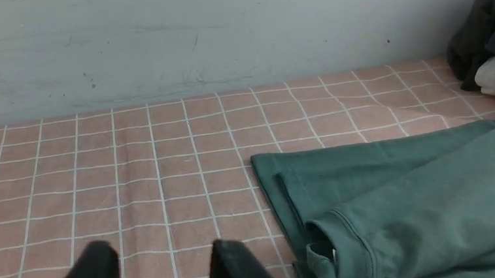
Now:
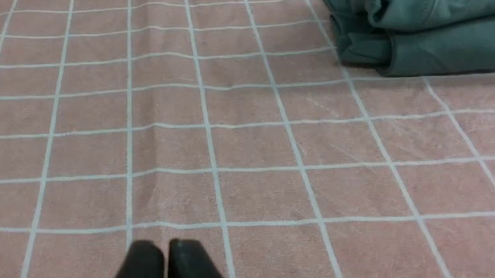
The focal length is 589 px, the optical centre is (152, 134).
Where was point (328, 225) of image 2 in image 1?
out of view
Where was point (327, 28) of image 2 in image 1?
[291, 274]
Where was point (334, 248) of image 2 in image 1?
out of view
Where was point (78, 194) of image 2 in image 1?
out of view
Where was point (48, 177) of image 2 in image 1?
out of view
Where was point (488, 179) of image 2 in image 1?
out of view
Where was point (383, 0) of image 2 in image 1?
out of view
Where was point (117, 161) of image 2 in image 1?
out of view
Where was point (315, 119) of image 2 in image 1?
out of view
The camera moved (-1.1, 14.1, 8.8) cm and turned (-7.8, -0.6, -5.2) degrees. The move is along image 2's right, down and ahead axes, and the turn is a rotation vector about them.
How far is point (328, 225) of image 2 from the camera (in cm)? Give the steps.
In image 1: out of view, so can't triangulate
Depth by eye ≈ 29.0 cm
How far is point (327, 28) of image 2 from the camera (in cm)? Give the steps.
In image 1: (291, 274)
Lens distortion: small
Without the rotation = (291, 274) rotated by (7.8, 0.6, 5.2) degrees = (285, 204)
Shift in y = 204 - 28 = 176 px
Pixels from centre = 204 - 134 = 70 px
Depth = (focal length * move down - pixels from centre * move ahead) / shift = (589 * 14.1 - 70 * 8.8) / 176 = (8304.9 - 616) / 176 = 7688.9 / 176 = 43.7 cm
